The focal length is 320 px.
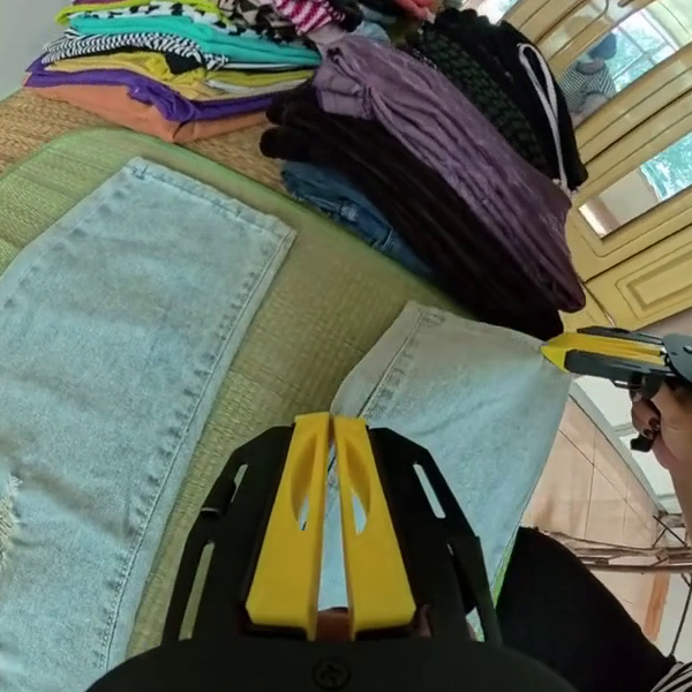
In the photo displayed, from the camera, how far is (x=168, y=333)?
0.336 m

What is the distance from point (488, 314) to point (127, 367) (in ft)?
1.724

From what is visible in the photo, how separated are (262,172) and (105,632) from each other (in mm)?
673

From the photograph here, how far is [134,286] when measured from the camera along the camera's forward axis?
0.341 m

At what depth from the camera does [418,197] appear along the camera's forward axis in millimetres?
435

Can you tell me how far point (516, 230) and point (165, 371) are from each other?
1.675 ft

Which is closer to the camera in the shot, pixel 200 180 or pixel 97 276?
pixel 97 276

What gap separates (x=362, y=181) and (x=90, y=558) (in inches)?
21.99

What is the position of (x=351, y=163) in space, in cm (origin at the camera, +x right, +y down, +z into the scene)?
(0.9, -25.4, 42.3)

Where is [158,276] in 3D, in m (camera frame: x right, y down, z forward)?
(-0.223, -0.095, 0.359)

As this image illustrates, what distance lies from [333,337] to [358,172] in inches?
9.19

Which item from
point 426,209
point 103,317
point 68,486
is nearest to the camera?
point 68,486

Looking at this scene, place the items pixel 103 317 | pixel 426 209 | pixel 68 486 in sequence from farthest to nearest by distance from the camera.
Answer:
pixel 426 209, pixel 103 317, pixel 68 486

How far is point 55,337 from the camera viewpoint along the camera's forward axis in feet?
0.923

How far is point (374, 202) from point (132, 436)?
42.9cm

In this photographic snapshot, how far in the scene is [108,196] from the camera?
376mm

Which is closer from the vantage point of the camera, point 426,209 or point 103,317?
point 103,317

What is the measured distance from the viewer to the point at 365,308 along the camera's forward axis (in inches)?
18.30

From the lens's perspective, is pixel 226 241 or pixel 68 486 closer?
pixel 68 486

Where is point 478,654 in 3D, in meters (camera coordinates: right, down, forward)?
(0.025, 0.053, 0.037)

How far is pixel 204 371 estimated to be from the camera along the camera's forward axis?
336 millimetres

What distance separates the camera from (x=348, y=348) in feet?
1.398

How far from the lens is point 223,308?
375 millimetres
